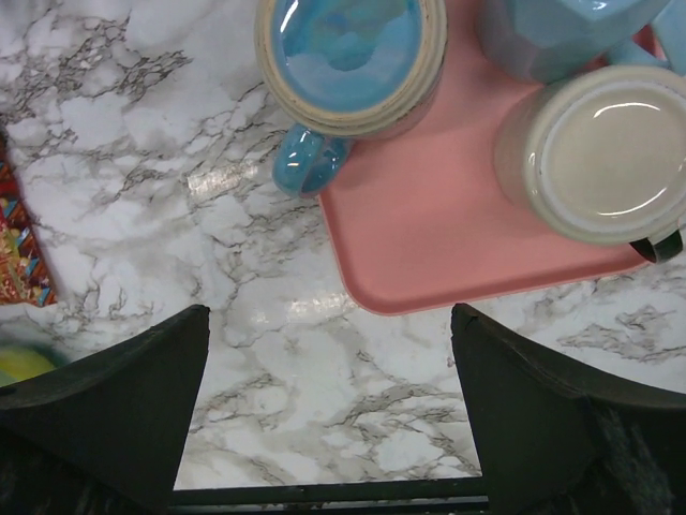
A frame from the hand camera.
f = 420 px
Could you estimate how far the faceted pale-blue mug at pixel <557, 32> is from the camera (cm)?
17.6
the depth at the point at <28, 141> (cm)?
35.5
What's the distance from my viewpoint to the cream mug at pixel <606, 156> (cm)?
19.3
How much farther off is the pink tray at pixel <429, 241> than the blue mug at pixel <348, 48> (cm)?
13.1
Estimate how far the blue mug at pixel <348, 48> lies from the cream mug at pixel <606, 156> in the physical scene. [cm]
12.7
Can you tell how much farther the camera is from the point at <259, 437> than from the point at <506, 211> (cm)?
10.0
What's the z-distance of the point at <377, 412> from the camera (cm)?
35.6
What is the distance between the camera and the point at <136, 244> (cm)?
36.0
